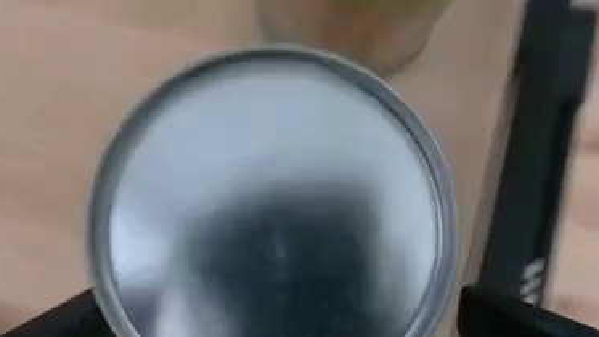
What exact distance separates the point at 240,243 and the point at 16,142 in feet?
0.469

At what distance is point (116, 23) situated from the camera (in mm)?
204

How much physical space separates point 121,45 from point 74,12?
24 mm

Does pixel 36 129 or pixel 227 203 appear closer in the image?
pixel 227 203

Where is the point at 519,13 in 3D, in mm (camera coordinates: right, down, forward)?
(83, -58, 214)

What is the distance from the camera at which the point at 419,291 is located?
0.095 metres

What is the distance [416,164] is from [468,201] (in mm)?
110

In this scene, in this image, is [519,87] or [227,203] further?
[519,87]

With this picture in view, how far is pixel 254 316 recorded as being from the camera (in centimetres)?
9.2

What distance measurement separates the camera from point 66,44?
202 millimetres

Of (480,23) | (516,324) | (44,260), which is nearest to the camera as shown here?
(516,324)

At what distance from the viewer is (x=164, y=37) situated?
0.667 feet

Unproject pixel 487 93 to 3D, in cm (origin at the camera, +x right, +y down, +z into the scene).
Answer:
(7.0, -2.7, 20.7)

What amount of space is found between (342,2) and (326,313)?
8.0 cm

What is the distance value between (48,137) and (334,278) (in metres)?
0.148

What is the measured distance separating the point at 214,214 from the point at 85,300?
0.094 ft

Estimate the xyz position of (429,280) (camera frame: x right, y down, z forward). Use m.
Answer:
(0.023, 0.020, 0.096)

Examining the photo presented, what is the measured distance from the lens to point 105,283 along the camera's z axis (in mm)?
89

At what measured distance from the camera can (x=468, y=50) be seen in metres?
0.209

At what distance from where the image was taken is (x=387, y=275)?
95 mm

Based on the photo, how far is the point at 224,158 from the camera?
0.096 m

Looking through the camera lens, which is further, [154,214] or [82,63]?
[82,63]

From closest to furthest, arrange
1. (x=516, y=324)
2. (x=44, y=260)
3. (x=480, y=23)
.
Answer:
(x=516, y=324)
(x=44, y=260)
(x=480, y=23)
